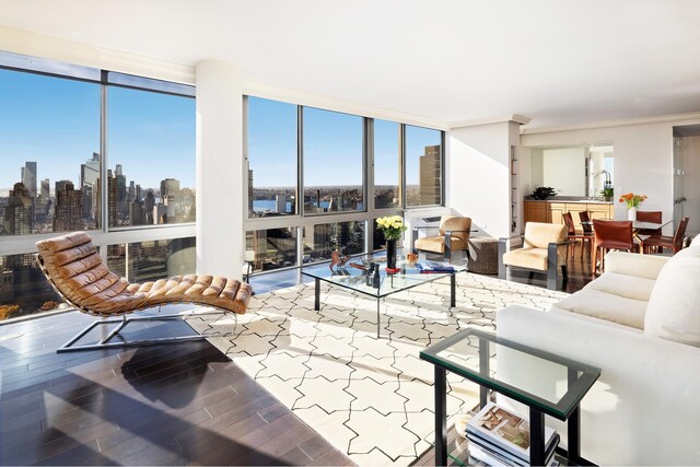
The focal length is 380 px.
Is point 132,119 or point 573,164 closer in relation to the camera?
point 132,119

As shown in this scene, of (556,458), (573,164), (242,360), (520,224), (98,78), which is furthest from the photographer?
(573,164)

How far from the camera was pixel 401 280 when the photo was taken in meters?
3.73

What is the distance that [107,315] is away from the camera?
3037mm

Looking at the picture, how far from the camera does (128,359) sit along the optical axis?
9.52ft

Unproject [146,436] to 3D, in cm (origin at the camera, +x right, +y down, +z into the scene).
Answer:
(-107, 107, 200)

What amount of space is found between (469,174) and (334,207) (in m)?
3.37

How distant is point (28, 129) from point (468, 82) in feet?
16.7

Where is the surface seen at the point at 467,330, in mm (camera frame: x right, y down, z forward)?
(587, 486, 1908)

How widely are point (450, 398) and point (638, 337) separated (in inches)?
45.9

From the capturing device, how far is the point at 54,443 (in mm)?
1951

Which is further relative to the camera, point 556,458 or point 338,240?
point 338,240

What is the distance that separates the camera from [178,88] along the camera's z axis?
4777 mm

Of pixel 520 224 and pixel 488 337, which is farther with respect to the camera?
pixel 520 224

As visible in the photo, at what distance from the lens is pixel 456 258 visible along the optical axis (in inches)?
257

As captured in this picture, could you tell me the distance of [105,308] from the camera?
2.98 metres

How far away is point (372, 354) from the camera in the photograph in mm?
2992

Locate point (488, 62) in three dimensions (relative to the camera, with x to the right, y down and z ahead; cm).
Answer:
(158, -195, 438)

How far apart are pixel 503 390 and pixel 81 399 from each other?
2445 millimetres

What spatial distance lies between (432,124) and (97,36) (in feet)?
19.5

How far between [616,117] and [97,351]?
937 cm

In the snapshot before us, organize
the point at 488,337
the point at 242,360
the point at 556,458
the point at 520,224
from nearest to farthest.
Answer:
the point at 556,458 < the point at 488,337 < the point at 242,360 < the point at 520,224

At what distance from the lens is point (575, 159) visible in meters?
9.94
